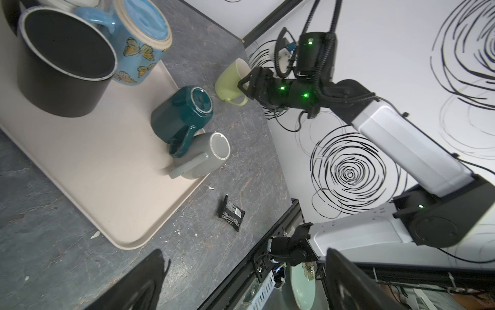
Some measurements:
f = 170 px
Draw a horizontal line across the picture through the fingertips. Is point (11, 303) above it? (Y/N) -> N.
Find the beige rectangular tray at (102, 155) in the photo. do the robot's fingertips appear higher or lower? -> In the photo, the robot's fingertips appear lower than the beige rectangular tray at (102, 155).
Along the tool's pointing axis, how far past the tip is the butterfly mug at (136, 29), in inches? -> The butterfly mug at (136, 29) is 9.1 in ahead.
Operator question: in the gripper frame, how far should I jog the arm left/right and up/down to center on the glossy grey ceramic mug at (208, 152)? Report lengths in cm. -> Shift 6.3 cm to the left and 4.4 cm down.
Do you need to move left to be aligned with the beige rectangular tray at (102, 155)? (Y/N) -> Y
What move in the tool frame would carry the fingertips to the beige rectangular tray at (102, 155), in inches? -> The hand-frame displacement from the fingertips to the beige rectangular tray at (102, 155) is 8.7 in to the left, 1.1 in down and 7.2 in forward.
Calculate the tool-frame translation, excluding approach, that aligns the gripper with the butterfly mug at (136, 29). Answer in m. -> Aligning the claw with the butterfly mug at (136, 29) in gripper coordinates takes 0.149 m to the left and 0.130 m up.
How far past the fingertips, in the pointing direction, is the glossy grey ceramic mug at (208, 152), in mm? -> Roughly 223 mm ahead of the tips.
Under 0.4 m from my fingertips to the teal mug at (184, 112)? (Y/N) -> Y
